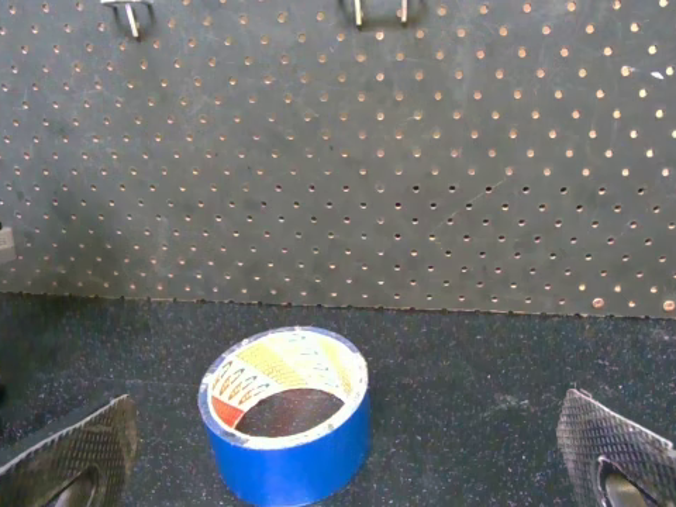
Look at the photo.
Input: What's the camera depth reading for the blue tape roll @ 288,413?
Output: 0.293 metres
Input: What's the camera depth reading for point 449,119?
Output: 0.314 metres
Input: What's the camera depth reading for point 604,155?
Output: 0.307 metres
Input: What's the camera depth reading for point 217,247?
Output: 0.384 metres
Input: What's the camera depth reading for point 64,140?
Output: 0.365 metres
